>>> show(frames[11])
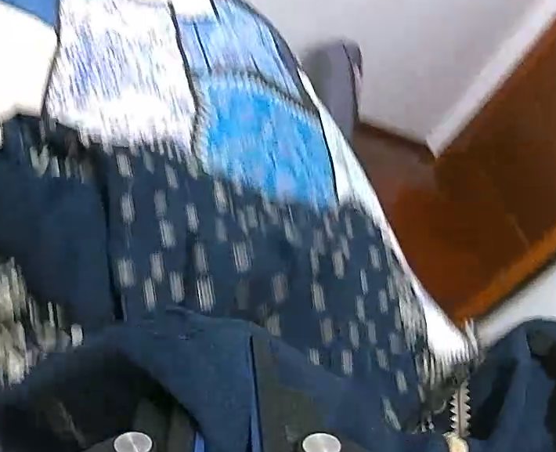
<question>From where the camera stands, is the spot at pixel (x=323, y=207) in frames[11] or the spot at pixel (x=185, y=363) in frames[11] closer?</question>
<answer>the spot at pixel (x=185, y=363) in frames[11]</answer>
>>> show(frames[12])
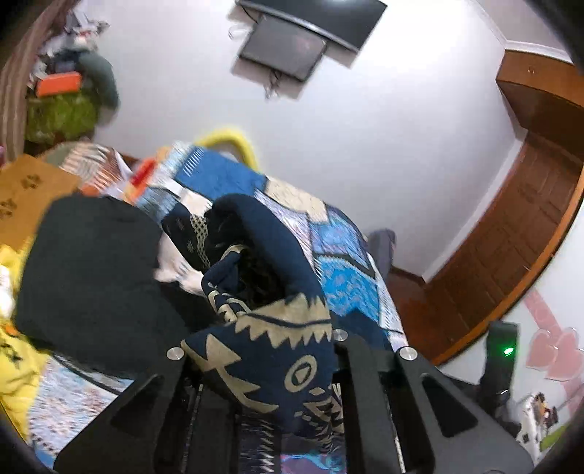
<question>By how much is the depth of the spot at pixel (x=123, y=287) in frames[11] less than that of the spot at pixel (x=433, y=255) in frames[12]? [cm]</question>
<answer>155 cm</answer>
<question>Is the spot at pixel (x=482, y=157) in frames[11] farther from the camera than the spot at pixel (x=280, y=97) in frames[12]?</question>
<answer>yes</answer>
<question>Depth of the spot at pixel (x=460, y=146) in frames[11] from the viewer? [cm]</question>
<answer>about 219 cm</answer>
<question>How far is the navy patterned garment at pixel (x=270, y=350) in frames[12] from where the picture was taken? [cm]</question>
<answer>about 6 cm</answer>
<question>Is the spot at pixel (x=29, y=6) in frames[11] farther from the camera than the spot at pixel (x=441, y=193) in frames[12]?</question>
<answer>no</answer>
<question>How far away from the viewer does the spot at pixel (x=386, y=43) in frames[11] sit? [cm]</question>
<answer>about 175 cm</answer>
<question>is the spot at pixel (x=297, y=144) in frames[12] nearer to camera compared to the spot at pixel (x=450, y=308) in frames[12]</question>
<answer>yes</answer>
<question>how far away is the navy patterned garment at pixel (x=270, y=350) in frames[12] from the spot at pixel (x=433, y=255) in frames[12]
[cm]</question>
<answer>about 225 cm</answer>
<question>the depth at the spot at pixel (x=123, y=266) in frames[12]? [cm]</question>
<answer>about 24 cm</answer>
